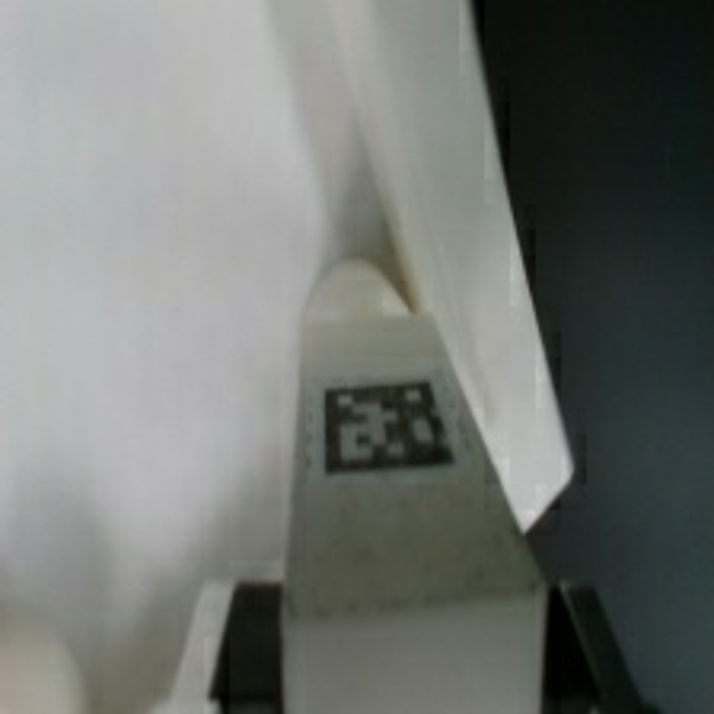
[request] How far from the camera would you say the point at (313, 167) is? Tell me briefly.
[reply] Roughly 145 millimetres from the viewpoint.
[request] What is the depth value of the point at (250, 202)? Tell me briefly.
[reply] Roughly 144 millimetres from the viewpoint.
[request] between the point at (651, 479) and the point at (384, 250) which is further from camera
Tell me briefly.
[reply] the point at (651, 479)
[request] How far from the camera would you say the point at (575, 400) is? Tell me briefly.
[reply] Close to 171 millimetres.
[request] Distance of the point at (693, 84) from the lens? Tell me briefly.
[reply] 164 millimetres or so.
[request] Tell me the distance between the camera and the point at (543, 387). Tell me briefly.
[reply] Roughly 137 millimetres from the viewpoint.
[request] I need the actual distance from the point at (651, 479) to the point at (250, 202), not the on-screen one. Tell me briefly.
[reply] Roughly 148 millimetres.
